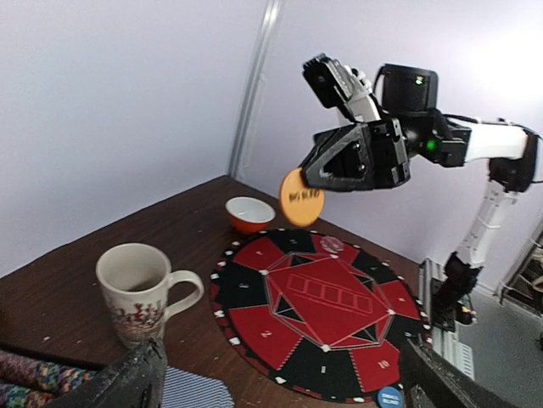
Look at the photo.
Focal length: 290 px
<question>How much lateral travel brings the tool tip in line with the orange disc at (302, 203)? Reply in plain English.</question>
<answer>Just about 1.6 cm to the right.</answer>
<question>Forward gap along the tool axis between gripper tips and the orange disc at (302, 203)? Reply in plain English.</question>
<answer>The orange disc at (302, 203) is 16.3 cm ahead.</answer>
